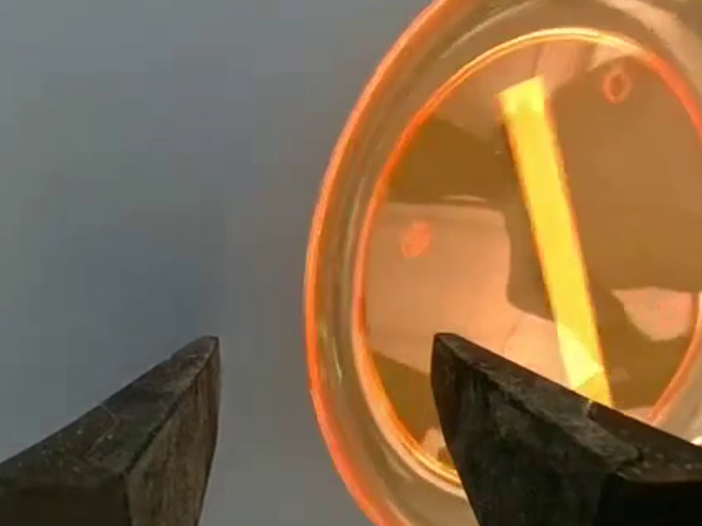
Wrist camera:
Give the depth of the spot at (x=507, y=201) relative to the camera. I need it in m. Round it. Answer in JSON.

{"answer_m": 0.14}

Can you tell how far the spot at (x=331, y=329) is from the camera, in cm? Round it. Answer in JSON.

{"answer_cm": 13}

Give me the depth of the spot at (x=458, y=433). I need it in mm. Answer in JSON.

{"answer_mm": 97}

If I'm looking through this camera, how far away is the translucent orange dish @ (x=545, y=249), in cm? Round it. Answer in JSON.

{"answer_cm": 15}

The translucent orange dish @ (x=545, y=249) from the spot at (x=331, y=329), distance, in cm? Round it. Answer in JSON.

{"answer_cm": 6}

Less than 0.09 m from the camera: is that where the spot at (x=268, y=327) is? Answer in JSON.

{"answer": false}

